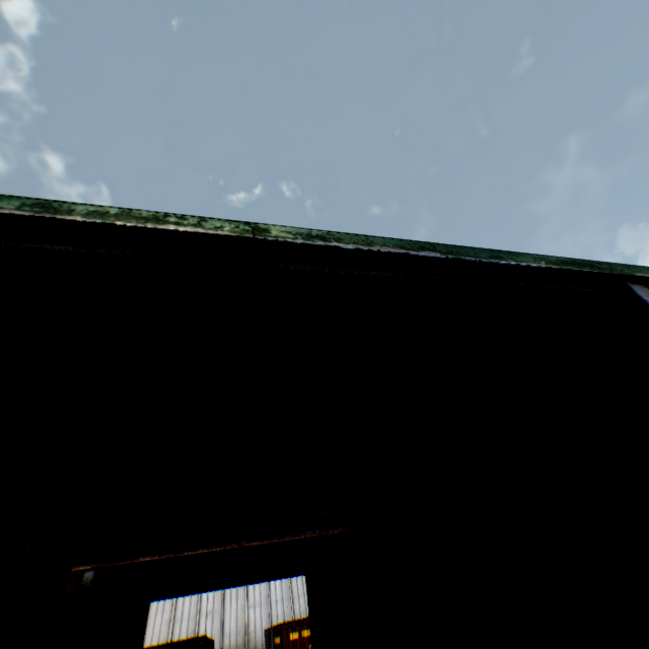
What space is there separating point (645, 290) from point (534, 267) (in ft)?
1.47

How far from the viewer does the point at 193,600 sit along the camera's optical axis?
2045 centimetres

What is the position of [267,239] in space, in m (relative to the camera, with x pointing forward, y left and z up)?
(0.77, 0.14, 0.20)

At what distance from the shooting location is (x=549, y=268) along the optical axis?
100 centimetres

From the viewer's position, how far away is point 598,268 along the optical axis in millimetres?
1076

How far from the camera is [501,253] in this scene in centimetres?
100

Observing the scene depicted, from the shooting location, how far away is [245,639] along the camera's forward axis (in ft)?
63.7

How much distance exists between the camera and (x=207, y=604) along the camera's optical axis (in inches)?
803

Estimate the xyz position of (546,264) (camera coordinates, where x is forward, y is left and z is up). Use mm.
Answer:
(1009, -689, 188)

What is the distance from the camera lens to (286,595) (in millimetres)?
21484

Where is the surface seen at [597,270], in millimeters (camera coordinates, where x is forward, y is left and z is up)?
(1062, -895, 178)

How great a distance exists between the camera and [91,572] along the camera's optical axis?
288 centimetres

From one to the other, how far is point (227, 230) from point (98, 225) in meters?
0.27

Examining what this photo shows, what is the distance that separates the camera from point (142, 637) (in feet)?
15.9
